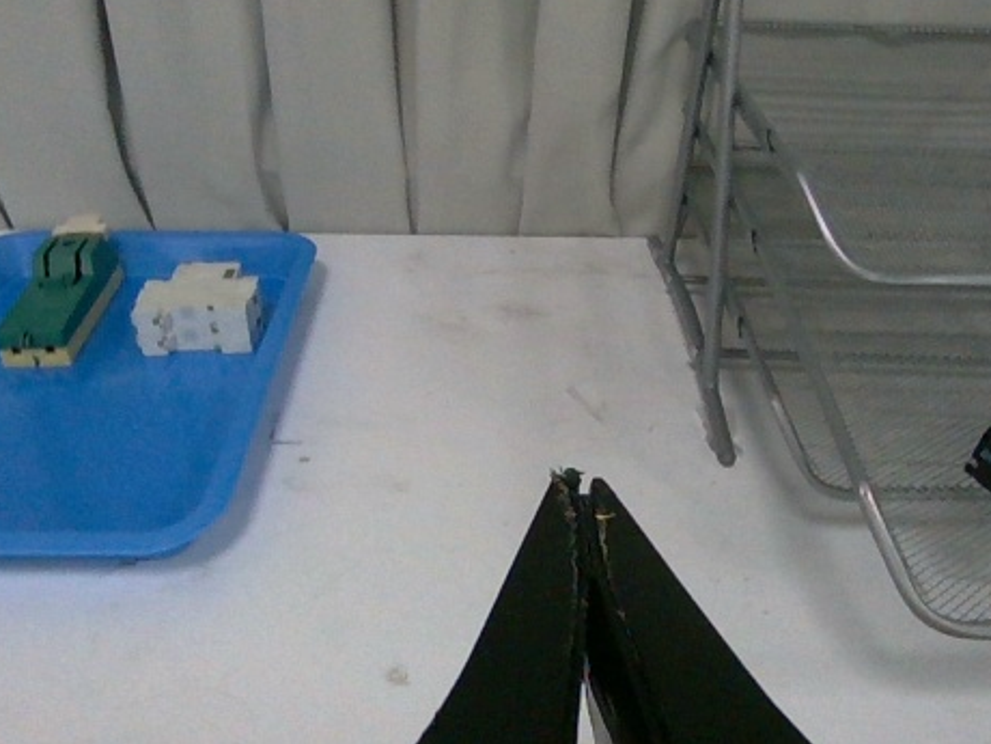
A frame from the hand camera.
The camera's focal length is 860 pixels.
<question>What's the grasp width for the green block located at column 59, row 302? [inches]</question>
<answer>2.1 inches</answer>
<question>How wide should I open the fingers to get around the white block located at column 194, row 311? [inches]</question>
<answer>3.2 inches</answer>
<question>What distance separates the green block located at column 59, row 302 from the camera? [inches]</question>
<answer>22.7 inches</answer>
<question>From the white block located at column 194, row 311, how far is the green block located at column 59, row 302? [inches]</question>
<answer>4.0 inches</answer>
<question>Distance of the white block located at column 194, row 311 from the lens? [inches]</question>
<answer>21.9 inches</answer>
